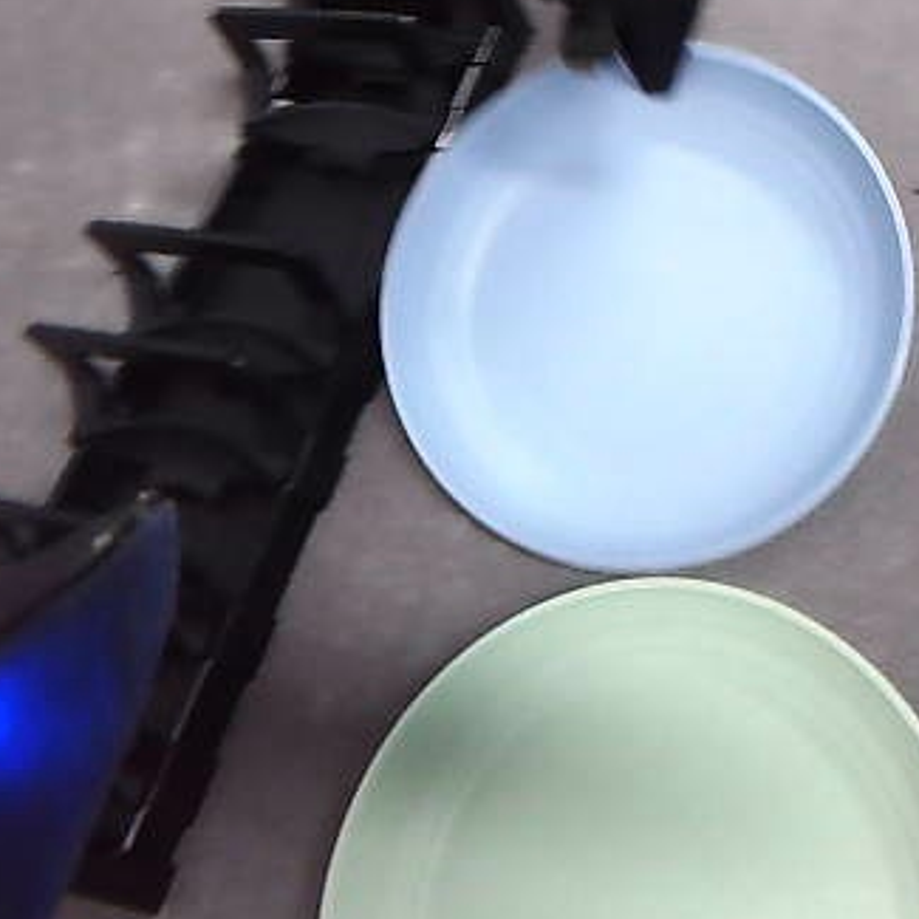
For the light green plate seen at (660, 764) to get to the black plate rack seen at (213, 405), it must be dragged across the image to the left.
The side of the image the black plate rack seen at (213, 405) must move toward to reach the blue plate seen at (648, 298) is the right.
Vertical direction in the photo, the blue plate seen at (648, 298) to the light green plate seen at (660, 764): down.
